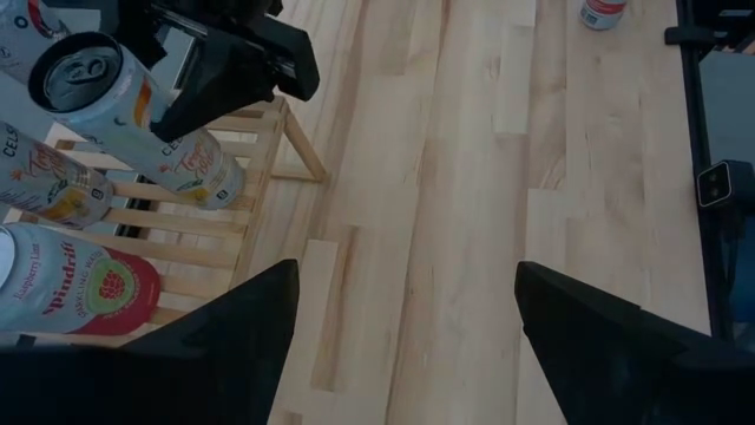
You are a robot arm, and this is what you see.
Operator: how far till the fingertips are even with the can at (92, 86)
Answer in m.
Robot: 0.122 m
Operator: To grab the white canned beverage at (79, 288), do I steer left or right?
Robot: left
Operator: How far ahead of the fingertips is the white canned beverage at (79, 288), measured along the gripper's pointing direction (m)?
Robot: 0.119 m
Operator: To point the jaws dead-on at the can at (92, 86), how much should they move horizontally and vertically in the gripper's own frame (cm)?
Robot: 16.9 cm left, then 5.1 cm up
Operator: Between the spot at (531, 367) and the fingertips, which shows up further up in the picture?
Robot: the fingertips
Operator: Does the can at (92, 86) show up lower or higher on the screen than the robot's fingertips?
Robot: higher
